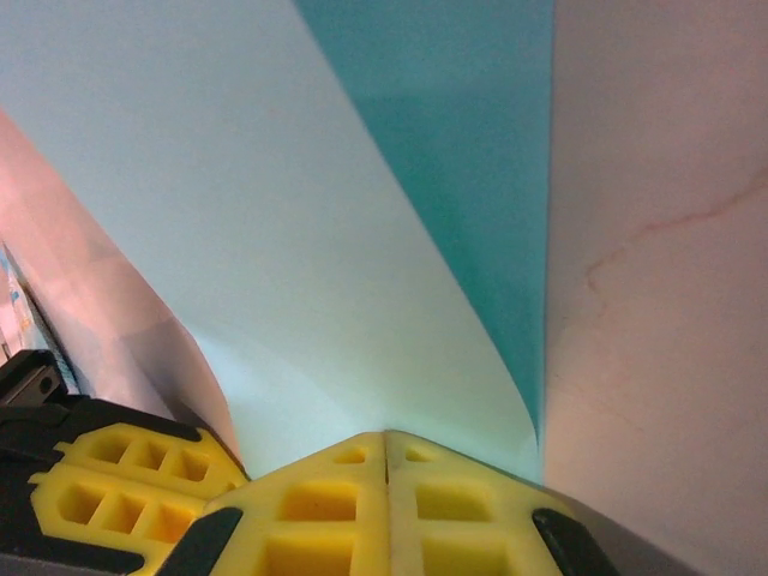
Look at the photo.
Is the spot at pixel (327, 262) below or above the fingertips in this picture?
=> above
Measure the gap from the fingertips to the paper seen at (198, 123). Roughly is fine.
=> 8 cm
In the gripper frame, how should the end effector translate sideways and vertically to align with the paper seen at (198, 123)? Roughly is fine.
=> left: 4 cm; up: 6 cm
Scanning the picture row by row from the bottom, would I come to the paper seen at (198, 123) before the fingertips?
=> no
